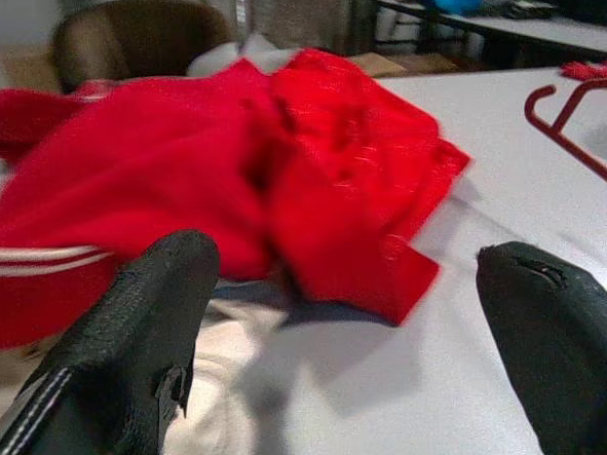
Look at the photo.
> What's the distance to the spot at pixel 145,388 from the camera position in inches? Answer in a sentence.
The spot at pixel 145,388 is at a depth of 2.6 inches.
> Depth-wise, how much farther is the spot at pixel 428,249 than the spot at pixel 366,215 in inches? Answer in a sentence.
Measured from the camera, the spot at pixel 428,249 sits behind the spot at pixel 366,215 by 4.4 inches.
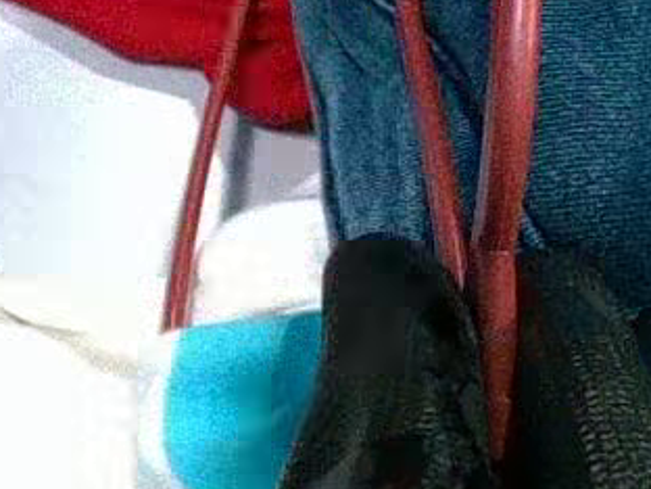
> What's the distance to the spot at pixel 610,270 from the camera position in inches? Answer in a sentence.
The spot at pixel 610,270 is at a depth of 3.9 inches.
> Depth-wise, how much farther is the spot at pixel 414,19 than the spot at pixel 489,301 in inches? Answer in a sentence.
Measured from the camera, the spot at pixel 414,19 sits behind the spot at pixel 489,301 by 1.6 inches.
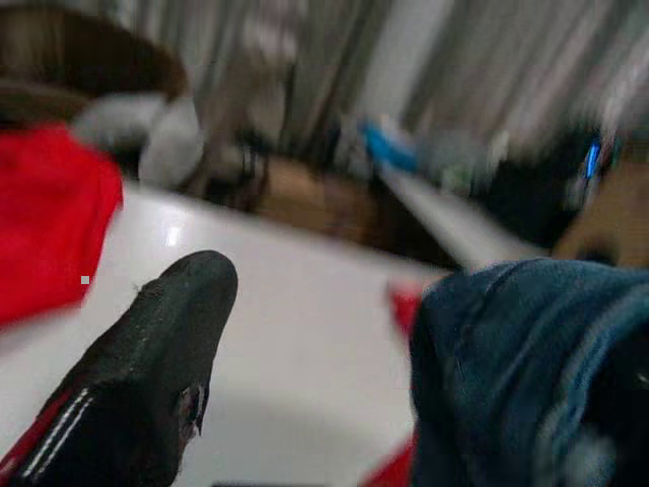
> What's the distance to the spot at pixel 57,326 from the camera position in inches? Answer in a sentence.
The spot at pixel 57,326 is at a depth of 13.0 inches.
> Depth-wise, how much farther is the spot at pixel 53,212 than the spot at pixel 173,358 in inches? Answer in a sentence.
Measured from the camera, the spot at pixel 53,212 sits behind the spot at pixel 173,358 by 13.3 inches.
